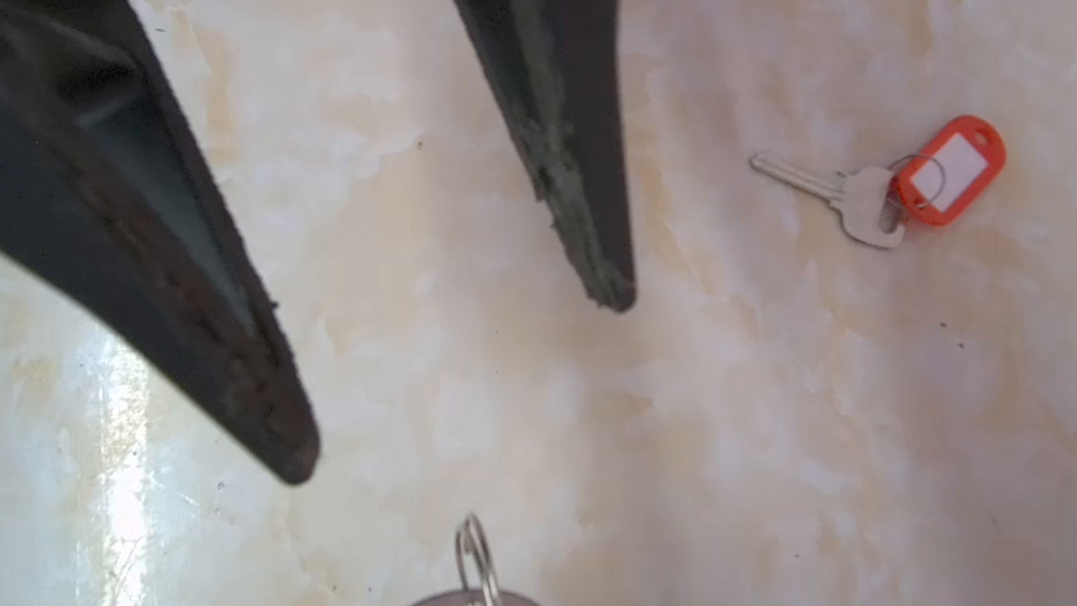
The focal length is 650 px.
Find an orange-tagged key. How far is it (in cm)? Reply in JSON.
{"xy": [959, 162], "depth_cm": 21.5}
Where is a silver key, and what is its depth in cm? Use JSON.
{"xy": [850, 191], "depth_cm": 21.4}
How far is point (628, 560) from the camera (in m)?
0.185
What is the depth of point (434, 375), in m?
0.196
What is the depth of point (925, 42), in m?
0.231
